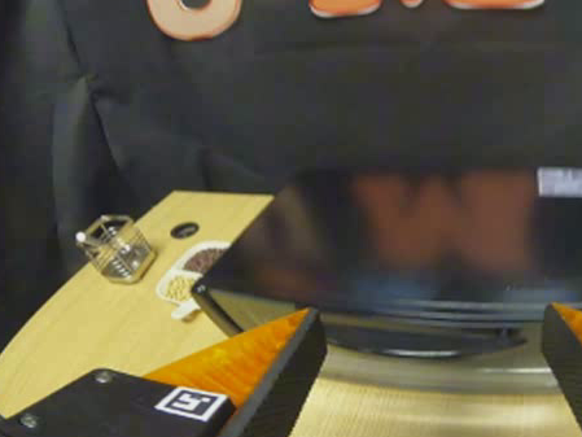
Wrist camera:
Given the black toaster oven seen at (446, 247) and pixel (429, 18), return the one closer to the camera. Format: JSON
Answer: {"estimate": "black toaster oven seen at (446, 247)"}
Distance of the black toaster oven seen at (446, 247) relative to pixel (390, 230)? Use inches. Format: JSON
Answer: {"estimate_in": 2.2}
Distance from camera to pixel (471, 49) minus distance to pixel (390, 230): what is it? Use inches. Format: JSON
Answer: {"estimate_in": 4.4}
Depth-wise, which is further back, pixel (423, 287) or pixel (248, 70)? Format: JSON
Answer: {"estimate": "pixel (248, 70)"}
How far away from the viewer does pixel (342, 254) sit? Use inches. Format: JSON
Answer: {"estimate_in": 14.0}
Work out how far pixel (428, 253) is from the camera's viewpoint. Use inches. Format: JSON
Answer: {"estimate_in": 12.9}
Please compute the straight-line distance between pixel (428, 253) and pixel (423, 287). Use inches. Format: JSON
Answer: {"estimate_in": 1.6}
